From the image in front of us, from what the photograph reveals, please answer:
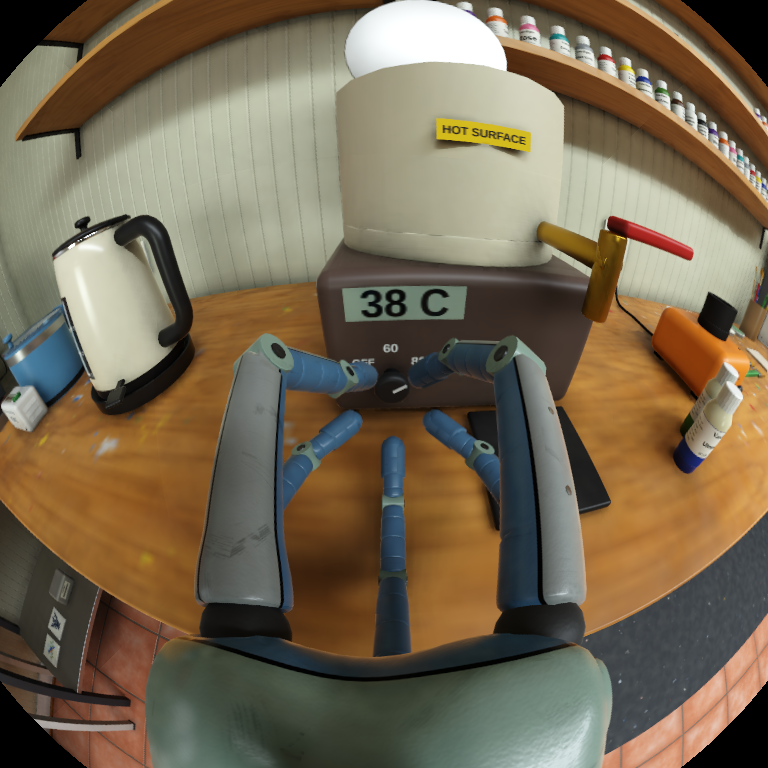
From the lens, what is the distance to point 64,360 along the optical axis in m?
0.29

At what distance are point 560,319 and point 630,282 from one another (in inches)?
24.03

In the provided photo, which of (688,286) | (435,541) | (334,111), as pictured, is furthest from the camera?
(688,286)

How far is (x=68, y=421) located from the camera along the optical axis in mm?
247

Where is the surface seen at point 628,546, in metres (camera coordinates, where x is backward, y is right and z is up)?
(-0.136, 0.178, -0.118)

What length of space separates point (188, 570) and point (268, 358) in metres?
0.18

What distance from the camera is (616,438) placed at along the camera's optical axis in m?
0.21

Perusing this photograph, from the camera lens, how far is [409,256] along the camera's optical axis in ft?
0.61

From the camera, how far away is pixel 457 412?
256 mm

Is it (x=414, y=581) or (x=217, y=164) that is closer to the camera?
(x=414, y=581)

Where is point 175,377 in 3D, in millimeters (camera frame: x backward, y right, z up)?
(-305, -264, 8)

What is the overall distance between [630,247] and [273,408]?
78.8 centimetres

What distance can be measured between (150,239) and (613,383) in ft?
1.77

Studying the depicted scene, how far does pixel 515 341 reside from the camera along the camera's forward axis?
0.08m

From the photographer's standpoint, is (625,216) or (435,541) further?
(625,216)

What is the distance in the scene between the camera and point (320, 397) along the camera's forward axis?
27.8 centimetres

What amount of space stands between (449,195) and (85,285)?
0.36 metres

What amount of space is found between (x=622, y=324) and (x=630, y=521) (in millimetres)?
412

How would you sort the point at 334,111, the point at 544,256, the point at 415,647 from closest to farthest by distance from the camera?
the point at 415,647 < the point at 544,256 < the point at 334,111

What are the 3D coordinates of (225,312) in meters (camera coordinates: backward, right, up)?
(-0.465, -0.287, 0.129)

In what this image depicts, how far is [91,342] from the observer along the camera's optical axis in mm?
213

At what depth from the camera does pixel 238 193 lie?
0.43 meters

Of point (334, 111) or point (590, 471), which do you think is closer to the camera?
point (590, 471)
